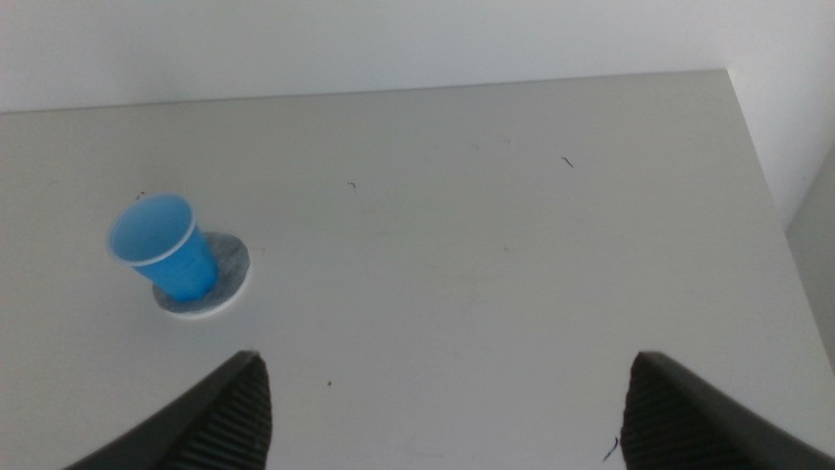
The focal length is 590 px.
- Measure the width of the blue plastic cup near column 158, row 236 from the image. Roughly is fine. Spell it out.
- sixty millimetres
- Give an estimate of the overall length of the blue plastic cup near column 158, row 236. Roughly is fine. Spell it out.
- eighty-nine millimetres
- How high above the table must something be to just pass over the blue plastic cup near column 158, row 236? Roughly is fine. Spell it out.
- ninety-nine millimetres
